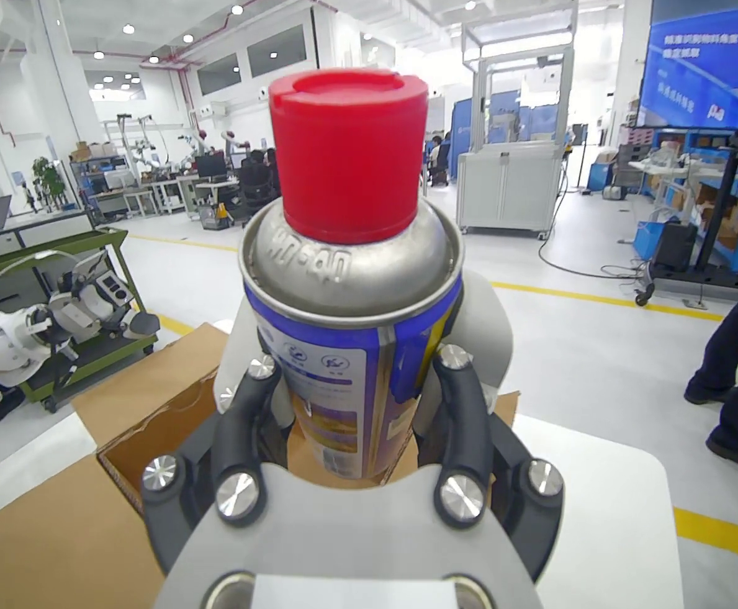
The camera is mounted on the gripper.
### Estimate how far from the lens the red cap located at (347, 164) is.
Around 0.058 meters.

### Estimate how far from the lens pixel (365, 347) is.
Around 0.074 meters.

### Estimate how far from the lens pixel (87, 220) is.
Around 1.403 meters.

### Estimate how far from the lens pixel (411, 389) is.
Around 0.096 meters.

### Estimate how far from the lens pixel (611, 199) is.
Around 4.112 meters.

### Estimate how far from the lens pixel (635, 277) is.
Around 2.062 meters.

